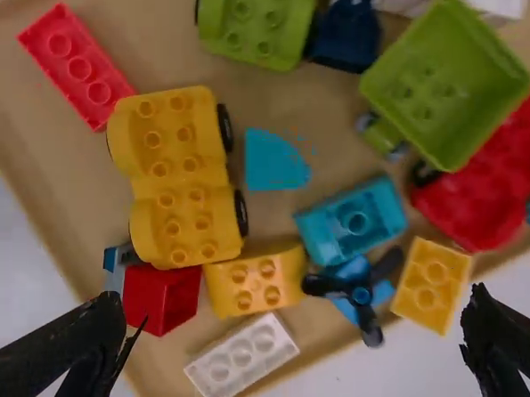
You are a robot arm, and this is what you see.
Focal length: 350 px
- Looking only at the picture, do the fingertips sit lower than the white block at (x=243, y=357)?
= no
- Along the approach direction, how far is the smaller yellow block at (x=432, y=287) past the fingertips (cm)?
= 8.3
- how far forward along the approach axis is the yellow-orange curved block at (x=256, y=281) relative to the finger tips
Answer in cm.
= 8.6
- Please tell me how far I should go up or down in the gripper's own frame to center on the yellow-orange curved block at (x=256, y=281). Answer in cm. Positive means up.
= -6.5
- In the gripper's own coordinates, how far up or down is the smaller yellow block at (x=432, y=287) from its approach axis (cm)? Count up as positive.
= -6.6
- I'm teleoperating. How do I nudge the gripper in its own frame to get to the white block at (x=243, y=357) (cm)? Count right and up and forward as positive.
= [-3.0, -11.7, +7.6]
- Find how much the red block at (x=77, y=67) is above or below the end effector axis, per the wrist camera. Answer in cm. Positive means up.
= +4.8
